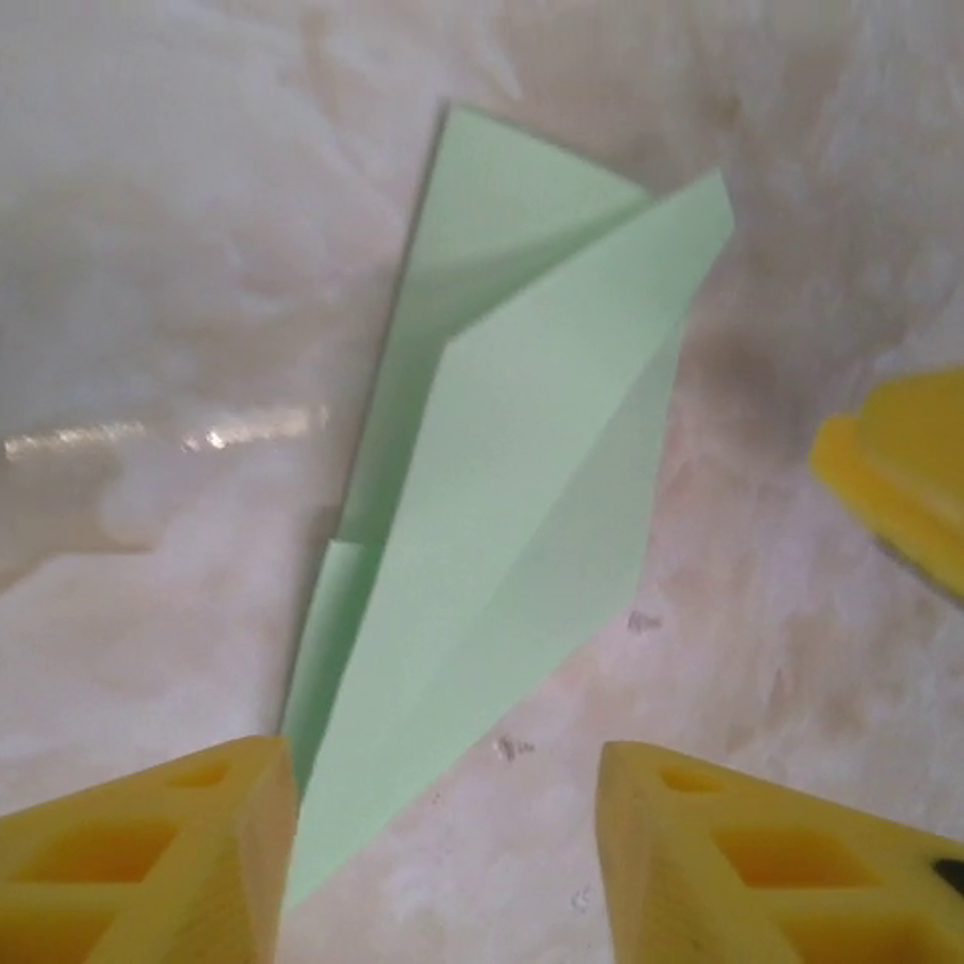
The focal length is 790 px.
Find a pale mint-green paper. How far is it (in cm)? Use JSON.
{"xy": [487, 551], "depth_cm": 19.3}
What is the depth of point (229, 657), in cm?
15.8
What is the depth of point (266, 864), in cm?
8.2
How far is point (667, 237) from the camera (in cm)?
22.0
